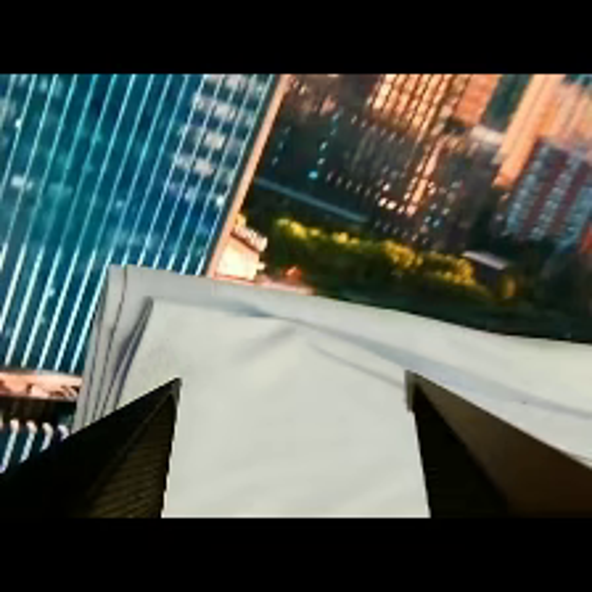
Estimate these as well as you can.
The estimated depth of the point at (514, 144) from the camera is 0.29 m.
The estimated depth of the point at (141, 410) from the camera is 0.10 m.
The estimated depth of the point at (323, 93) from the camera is 0.25 m.
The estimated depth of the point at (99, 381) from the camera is 0.28 m.
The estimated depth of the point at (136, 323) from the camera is 0.27 m.
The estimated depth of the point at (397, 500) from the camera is 0.35 m.
